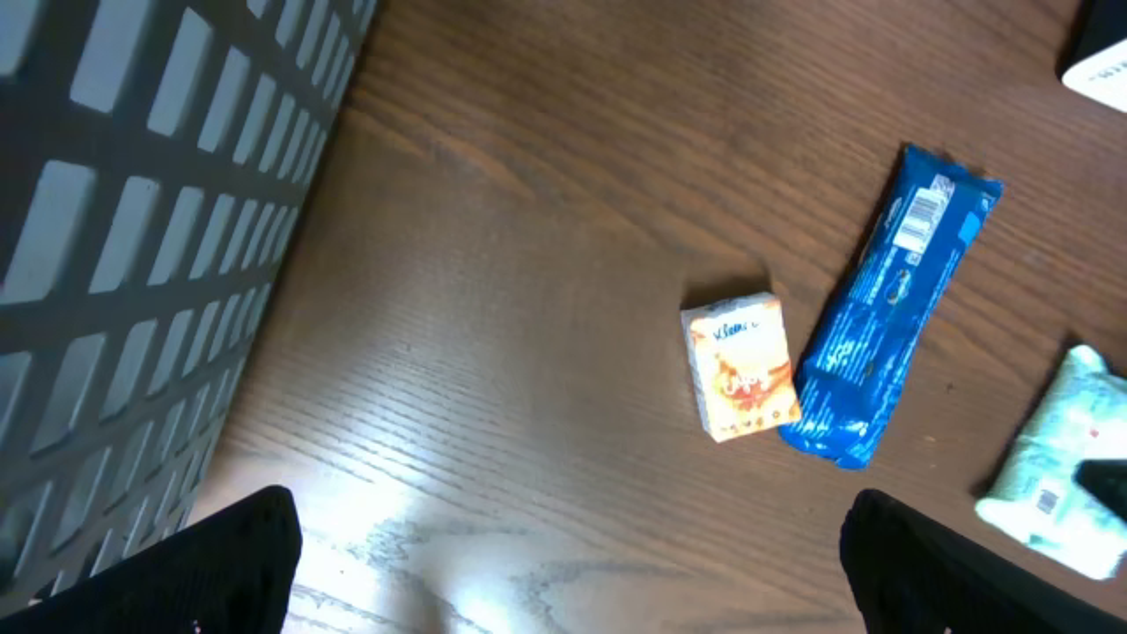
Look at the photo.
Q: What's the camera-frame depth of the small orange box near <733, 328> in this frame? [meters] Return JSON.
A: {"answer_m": 0.312}
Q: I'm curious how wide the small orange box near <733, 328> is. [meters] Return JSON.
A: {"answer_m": 0.055}
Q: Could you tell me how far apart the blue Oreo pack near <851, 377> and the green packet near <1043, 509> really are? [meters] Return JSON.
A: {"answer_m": 0.167}
